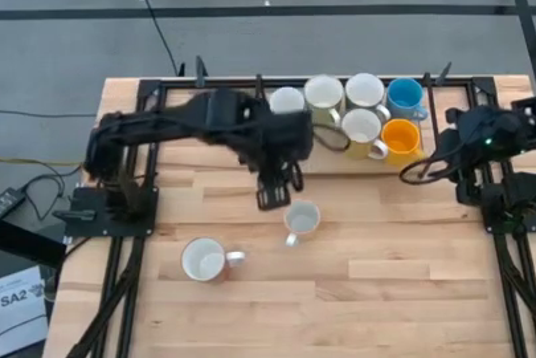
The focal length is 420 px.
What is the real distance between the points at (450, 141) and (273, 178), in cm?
30.3
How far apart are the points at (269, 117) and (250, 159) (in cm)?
9.6
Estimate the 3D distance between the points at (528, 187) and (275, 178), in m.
0.542
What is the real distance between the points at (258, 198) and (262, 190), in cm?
1.5
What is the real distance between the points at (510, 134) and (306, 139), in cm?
30.8
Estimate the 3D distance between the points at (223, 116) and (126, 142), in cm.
17.8
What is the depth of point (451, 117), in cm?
76.9
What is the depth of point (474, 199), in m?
0.715
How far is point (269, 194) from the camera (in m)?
0.696
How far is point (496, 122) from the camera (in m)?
0.615
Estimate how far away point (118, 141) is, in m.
0.625
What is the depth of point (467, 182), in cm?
72.1
